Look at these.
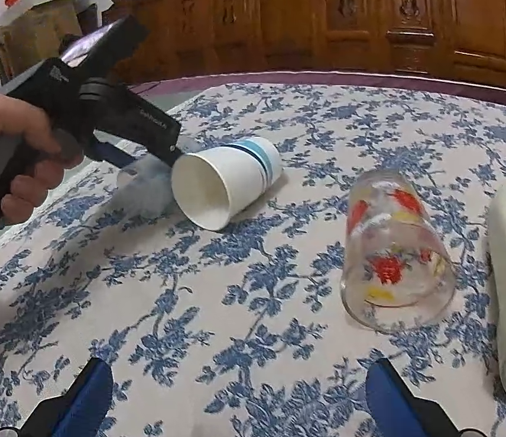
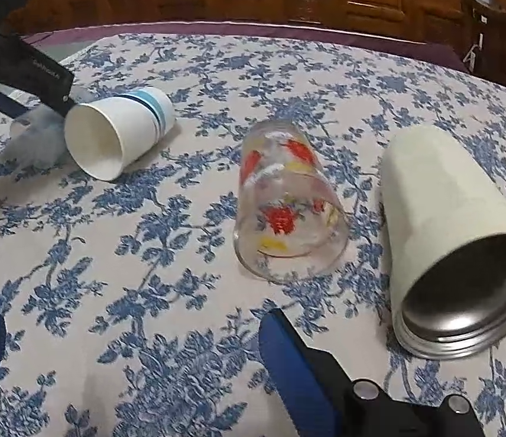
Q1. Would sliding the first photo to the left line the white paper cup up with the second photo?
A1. yes

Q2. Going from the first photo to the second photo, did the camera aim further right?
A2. yes

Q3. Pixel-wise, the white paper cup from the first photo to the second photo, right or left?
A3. left

